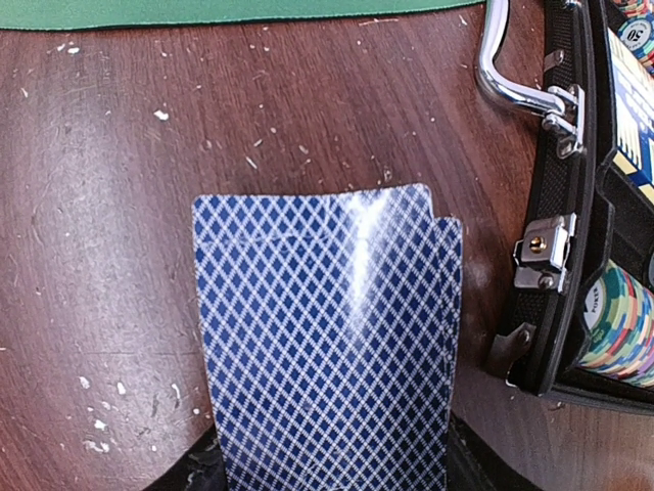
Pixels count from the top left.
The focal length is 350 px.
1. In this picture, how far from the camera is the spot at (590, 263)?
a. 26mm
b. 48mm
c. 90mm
c.
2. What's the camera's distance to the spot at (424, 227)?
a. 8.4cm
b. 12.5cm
a.
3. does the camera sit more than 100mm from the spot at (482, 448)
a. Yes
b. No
b.
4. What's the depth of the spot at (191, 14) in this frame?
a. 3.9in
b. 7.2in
a.
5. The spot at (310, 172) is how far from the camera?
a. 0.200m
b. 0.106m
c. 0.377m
b.
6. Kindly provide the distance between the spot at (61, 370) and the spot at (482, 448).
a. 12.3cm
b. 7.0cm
a.
